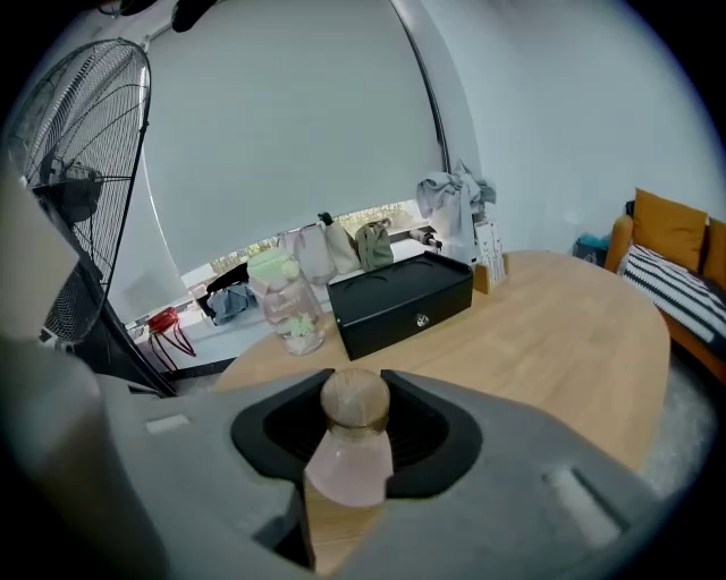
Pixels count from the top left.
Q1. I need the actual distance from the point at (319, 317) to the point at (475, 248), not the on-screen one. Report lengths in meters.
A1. Roughly 0.773 m in a straight line.

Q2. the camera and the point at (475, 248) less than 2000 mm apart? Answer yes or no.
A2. yes

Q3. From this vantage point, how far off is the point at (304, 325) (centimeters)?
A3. 26.6 cm.

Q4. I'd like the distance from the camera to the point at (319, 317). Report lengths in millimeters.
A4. I'd say 302 mm.

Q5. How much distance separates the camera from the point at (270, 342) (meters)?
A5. Depth: 0.335 m.

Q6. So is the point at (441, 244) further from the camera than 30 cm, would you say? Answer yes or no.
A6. yes

